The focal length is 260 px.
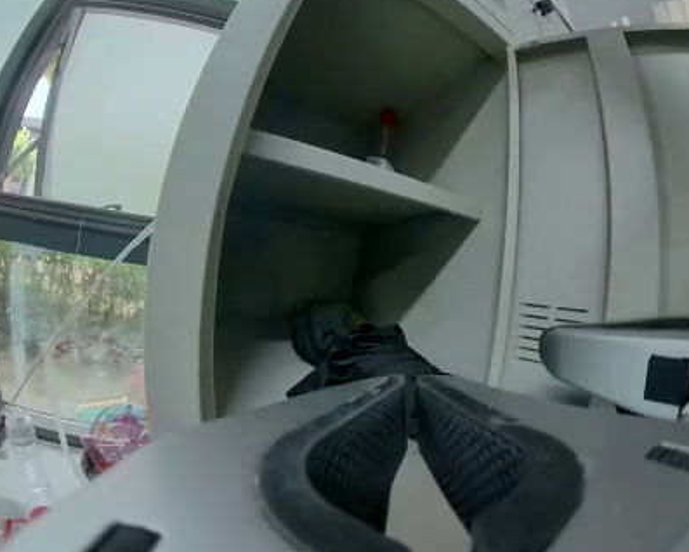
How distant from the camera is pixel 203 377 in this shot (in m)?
0.14

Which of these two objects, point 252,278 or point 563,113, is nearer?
point 563,113

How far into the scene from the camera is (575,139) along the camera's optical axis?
0.569ft

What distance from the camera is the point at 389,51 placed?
0.30 m

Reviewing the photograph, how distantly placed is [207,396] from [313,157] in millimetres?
184

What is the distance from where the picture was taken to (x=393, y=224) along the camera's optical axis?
46.9cm

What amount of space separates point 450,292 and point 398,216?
142 millimetres

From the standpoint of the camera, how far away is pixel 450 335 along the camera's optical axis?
31.3 centimetres

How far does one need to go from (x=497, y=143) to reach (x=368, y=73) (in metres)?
0.25

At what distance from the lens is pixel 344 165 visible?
0.21 metres

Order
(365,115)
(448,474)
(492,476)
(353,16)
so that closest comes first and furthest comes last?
(492,476) < (448,474) < (353,16) < (365,115)

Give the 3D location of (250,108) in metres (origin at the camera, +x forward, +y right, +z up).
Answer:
(0.147, -0.063, 0.102)

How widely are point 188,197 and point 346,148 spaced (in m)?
0.49

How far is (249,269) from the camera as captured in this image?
519 mm

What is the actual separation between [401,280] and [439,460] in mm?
356

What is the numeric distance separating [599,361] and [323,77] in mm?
517

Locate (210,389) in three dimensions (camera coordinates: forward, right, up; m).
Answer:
(0.158, -0.085, -0.071)

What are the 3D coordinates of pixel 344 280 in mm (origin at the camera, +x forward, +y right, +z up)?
(591, -1, -10)

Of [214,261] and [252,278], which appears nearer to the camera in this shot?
[214,261]

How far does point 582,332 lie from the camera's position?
3.35 inches

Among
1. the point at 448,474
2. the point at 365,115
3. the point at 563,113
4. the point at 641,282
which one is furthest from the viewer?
the point at 365,115

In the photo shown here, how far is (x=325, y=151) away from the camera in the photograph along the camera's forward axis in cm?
20.5

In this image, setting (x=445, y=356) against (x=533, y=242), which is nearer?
(x=533, y=242)
